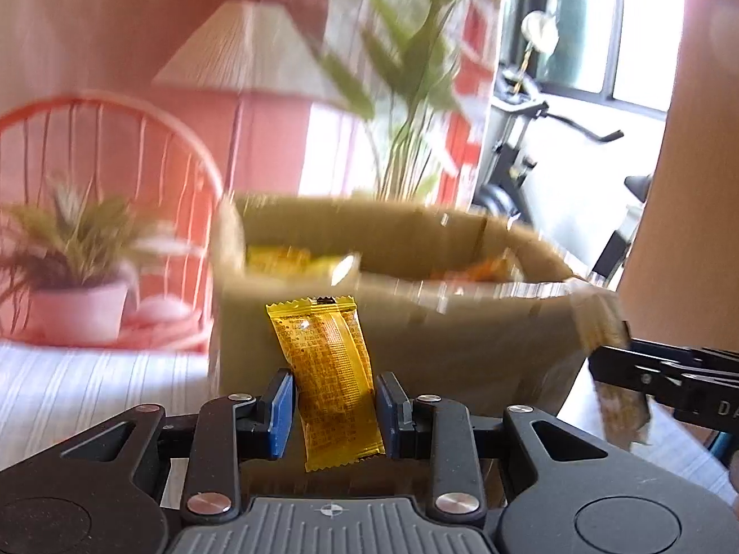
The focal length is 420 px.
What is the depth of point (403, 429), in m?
0.10
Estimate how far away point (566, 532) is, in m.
0.05
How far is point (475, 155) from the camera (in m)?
0.76
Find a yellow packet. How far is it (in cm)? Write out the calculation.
Pixel: (329, 360)
Edges: (309, 299), (349, 463)
Span in the image = √((349 - 309)² + (463 - 299)²) = 169 px
Physical span ≈ 6.5 cm
Depth = focal length · physical span / span in the image = 420 · 6.5 / 169 = 16.2 cm
